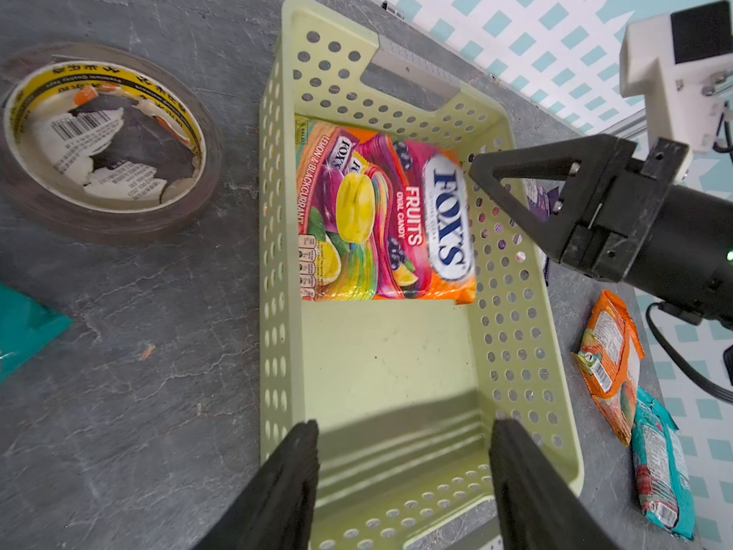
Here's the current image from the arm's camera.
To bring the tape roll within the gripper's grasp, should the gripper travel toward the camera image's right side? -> no
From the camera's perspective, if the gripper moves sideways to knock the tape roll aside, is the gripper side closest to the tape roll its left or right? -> left
